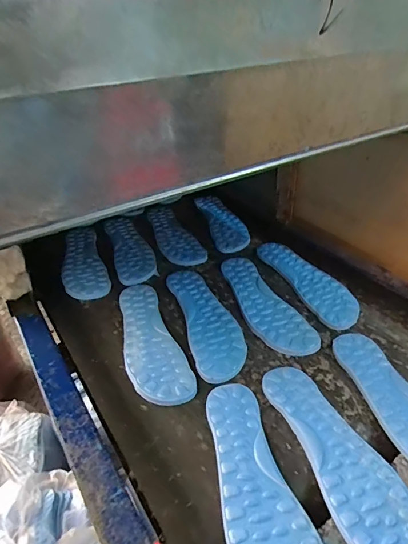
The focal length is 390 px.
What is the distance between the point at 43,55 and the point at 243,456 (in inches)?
16.17

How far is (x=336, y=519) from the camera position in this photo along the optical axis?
1.209 ft

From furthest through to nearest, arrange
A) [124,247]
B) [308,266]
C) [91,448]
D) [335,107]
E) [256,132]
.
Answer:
[124,247]
[308,266]
[91,448]
[335,107]
[256,132]

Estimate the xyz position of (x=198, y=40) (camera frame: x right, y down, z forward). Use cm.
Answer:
(-0.4, -15.9, 26.5)

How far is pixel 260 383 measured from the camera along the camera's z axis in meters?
0.513

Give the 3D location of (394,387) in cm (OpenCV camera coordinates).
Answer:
(24.2, 14.7, 49.1)

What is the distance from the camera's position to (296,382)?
19.66 inches

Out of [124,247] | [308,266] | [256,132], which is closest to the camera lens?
[256,132]

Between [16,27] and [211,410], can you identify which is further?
[211,410]

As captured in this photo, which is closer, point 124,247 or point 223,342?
point 223,342

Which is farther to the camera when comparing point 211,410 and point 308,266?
point 308,266

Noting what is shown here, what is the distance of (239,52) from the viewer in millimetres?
283

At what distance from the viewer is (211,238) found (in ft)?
2.668

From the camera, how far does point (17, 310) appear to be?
2.057 ft

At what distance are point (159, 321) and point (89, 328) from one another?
0.115m

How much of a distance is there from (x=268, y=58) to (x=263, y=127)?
56mm

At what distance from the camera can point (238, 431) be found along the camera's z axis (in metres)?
0.451

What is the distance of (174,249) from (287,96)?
19.01 inches

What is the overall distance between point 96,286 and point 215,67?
491 mm

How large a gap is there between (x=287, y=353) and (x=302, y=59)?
38.0cm

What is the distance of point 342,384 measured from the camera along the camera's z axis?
511 millimetres

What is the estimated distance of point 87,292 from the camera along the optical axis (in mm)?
679

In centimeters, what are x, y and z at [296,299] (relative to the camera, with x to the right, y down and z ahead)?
(15.7, 4.6, 65.6)
